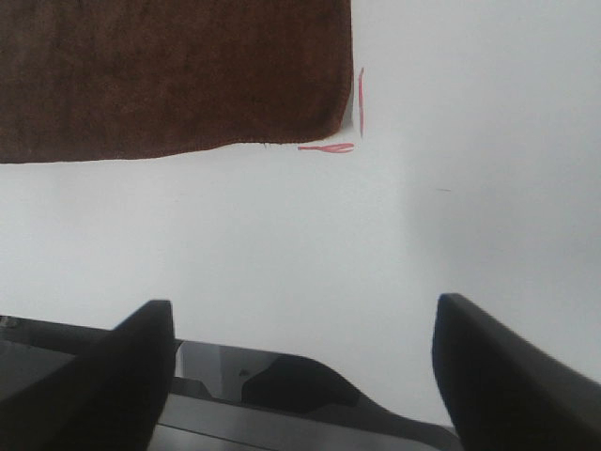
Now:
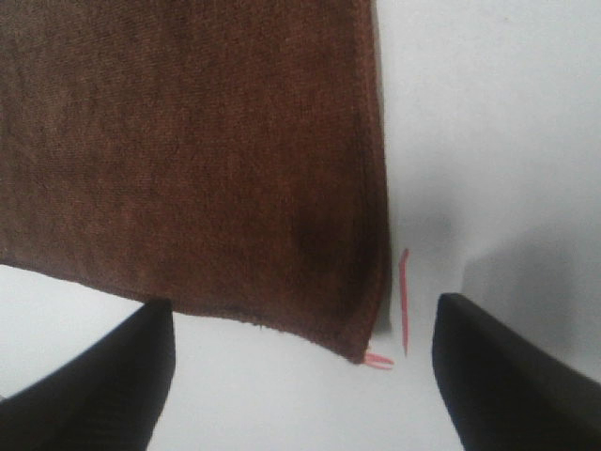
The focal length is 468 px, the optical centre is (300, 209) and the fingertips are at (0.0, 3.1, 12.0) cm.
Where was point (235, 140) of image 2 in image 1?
[255, 18]
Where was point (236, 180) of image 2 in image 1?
[253, 46]
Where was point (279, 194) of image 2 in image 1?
[283, 48]
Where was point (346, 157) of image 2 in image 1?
[328, 13]
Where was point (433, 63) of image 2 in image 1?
out of view
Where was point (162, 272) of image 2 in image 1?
[188, 127]
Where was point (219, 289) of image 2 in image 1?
[234, 128]
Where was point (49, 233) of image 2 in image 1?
[82, 124]
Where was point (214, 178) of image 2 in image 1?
[237, 48]
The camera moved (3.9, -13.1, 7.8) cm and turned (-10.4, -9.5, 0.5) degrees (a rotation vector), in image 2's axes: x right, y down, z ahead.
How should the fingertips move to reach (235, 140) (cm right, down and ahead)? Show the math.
In image 1: (255, 18)
Lens distortion: small
Without the rotation = (255, 18) rotated by (10.4, 9.5, -0.5) degrees = (330, -90)
Shift in y = -90 - 140 = -230 px
Pixels from centre = -90 - 209 = -299 px
Depth = (focal length · move down - pixels from centre · move ahead) / shift = (468 · (-13.1) - (-299) · 7.8) / (-230) = (-6130.8 - (-2332.2)) / (-230) = -3798.6 / (-230) = 16.5 cm
Right of the camera = (x - centre x) · depth / focal length = (235 - 300) · 16.5 / 468 = -2.3 cm
Down from the camera = (y - centre y) · depth / focal length = (140 - 209) · 16.5 / 468 = -2.4 cm
From the fingertips = (right, down, depth) - fingertips = (-2.3, -2.4, 16.5) - (0.0, 3.1, 12.0) = (-2.3, -5.5, 4.5) cm
Would closing now pinch that exact spot? no
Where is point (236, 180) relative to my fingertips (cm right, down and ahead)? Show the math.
In image 1: (253, 46)
Lens distortion: small
Without the rotation = (253, 46) rotated by (10.4, 9.5, -0.5) degrees = (328, -56)
Shift in y = -56 - 180 = -236 px
Pixels from centre = -56 - 209 = -265 px
Depth = (focal length · move down - pixels from centre · move ahead) / shift = (468 · (-13.1) - (-265) · 7.8) / (-236) = (-6130.8 - (-2067)) / (-236) = -4063.8 / (-236) = 17.2 cm
Right of the camera = (x - centre x) · depth / focal length = (236 - 300) · 17.2 / 468 = -2.4 cm
Down from the camera = (y - centre y) · depth / focal length = (180 - 209) · 17.2 / 468 = -1.1 cm
From the fingertips = (right, down, depth) - fingertips = (-2.4, -1.1, 17.2) - (0.0, 3.1, 12.0) = (-2.4, -4.2, 5.2) cm
Would closing now pinch that exact spot? no
